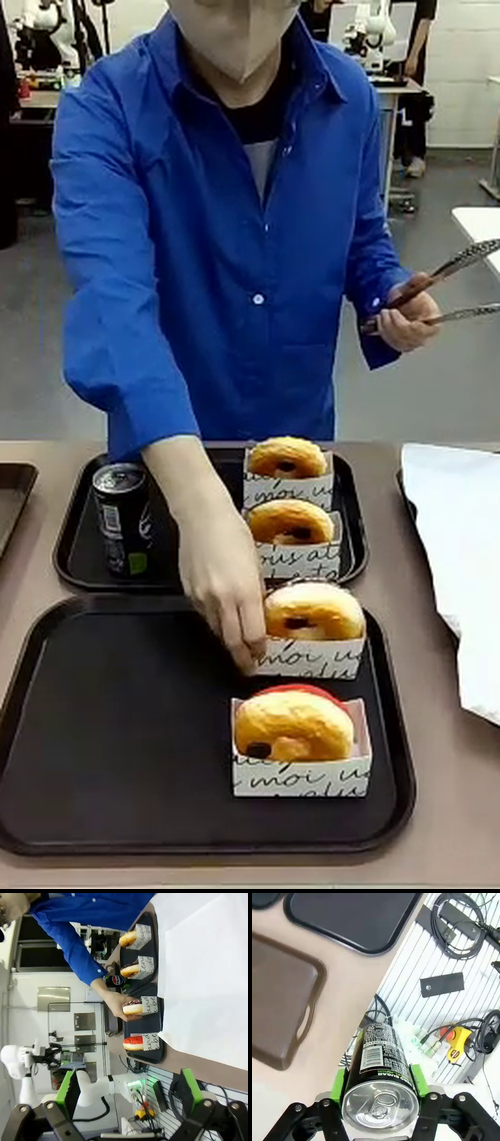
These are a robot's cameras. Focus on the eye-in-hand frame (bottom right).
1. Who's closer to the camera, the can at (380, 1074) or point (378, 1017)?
the can at (380, 1074)
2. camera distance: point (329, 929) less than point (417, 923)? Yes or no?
yes
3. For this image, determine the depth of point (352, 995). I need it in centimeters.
~40.2 cm
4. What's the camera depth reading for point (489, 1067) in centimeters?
~63.2 cm
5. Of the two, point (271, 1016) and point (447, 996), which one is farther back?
point (447, 996)
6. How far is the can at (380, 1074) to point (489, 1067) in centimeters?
~70.9 cm
